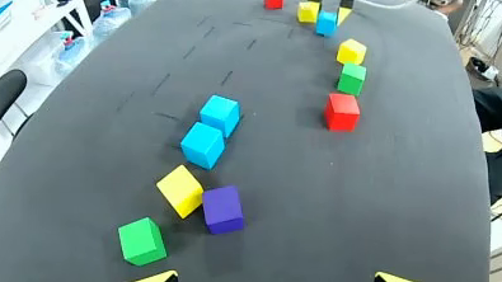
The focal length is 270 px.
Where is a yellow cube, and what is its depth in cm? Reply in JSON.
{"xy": [182, 191], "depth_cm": 21.9}
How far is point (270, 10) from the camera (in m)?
0.44
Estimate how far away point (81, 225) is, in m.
0.22
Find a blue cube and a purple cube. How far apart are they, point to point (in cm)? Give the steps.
Blue cube: pixel (202, 146), depth ~ 24.2 cm
Purple cube: pixel (221, 203), depth ~ 21.6 cm
Offset in the image plane ~ 5.6 cm
Depth offset = 24.2 - 21.6 = 2.6 cm
Straight-line distance = sqrt(offset in the image plane**2 + depth offset**2) = sqrt(5.6**2 + 2.6**2) = 6.2 cm
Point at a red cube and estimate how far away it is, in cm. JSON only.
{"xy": [343, 108], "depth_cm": 27.5}
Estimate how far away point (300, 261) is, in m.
0.23
